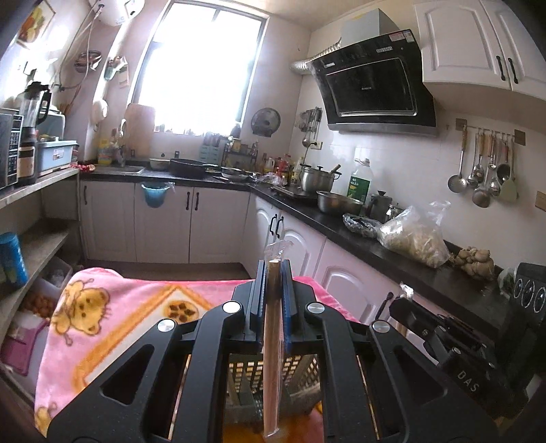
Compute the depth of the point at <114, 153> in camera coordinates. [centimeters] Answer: About 128.5 centimeters from the camera.
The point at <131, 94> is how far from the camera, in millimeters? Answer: The point at <131, 94> sits about 1324 millimeters away.
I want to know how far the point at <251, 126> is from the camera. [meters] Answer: 1.881 meters or so.
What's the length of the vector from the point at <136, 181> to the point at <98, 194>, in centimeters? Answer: They're about 29.5 centimeters apart.
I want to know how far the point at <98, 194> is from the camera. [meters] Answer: About 1.016 meters from the camera.
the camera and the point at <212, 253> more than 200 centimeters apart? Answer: Nope
